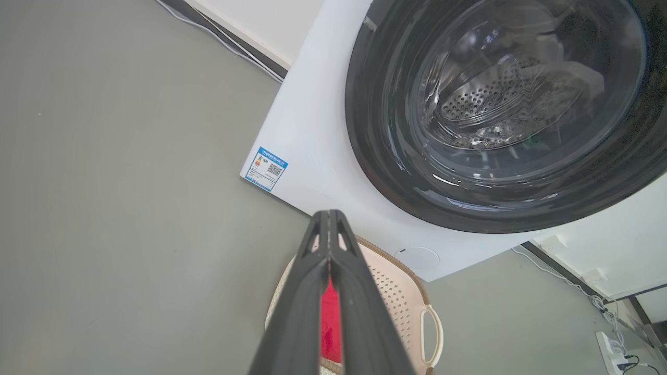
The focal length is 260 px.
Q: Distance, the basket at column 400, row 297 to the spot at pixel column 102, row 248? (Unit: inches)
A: ~21.2 in
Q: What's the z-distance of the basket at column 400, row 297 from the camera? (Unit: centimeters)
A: Somewhere near 52.1 cm.
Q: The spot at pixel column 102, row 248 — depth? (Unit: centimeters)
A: The camera is 39.1 cm from the spot at pixel column 102, row 248.
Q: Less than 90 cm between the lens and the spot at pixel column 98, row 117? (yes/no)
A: yes
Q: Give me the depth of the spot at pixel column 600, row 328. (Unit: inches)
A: About 42.5 in.
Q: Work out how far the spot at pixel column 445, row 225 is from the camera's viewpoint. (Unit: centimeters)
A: It's about 48.6 cm away.
